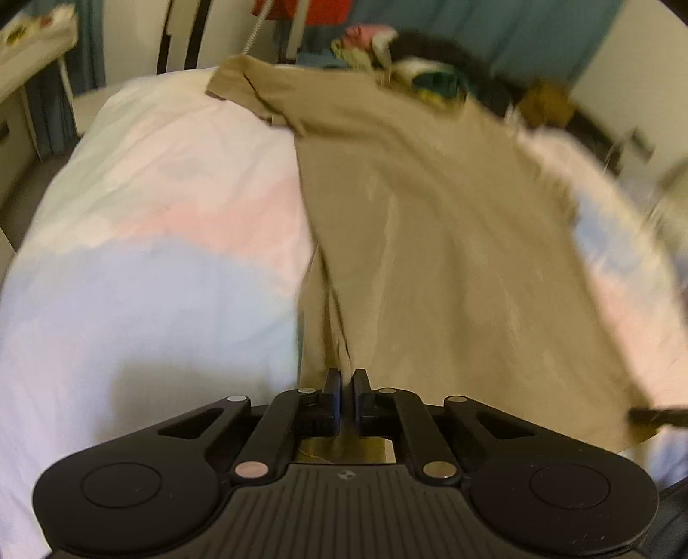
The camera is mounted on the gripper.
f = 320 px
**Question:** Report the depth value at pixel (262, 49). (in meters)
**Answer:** I'd estimate 1.107 m.

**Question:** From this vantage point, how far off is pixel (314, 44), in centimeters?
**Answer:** It's about 116.8 cm away.

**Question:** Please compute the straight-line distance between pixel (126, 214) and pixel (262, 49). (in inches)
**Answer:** My estimate is 54.7 in.

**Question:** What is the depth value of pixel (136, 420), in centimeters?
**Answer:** 17.8 cm from the camera.

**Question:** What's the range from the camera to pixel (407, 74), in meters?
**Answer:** Maybe 1.037 m.

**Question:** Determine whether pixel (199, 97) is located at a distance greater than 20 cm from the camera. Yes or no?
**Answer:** Yes.

